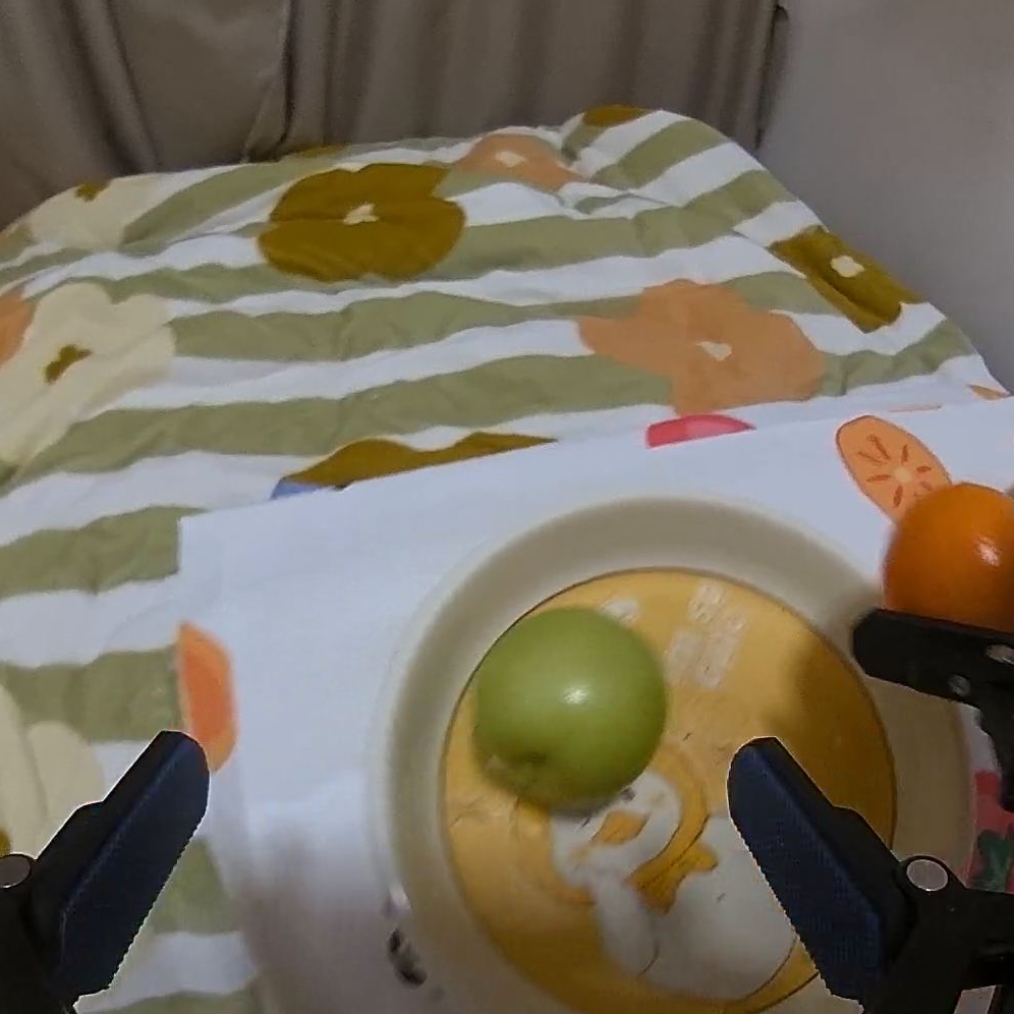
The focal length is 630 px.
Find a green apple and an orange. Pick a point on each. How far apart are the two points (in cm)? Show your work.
Green apple: pixel (567, 689), depth ≈ 15.4 cm
Orange: pixel (969, 556), depth ≈ 12.0 cm
Gap across the image ≈ 10.5 cm
Depth gap = 15.4 − 12.0 = 3.4 cm
Straight-line distance = √(gap across the image² + depth gap²) = √(10.5² + 3.4²) = 11.0 cm
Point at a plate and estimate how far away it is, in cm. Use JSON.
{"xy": [624, 942], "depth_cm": 15.5}
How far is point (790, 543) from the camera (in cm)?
20.9
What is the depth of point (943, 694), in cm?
11.5
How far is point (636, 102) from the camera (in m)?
1.039
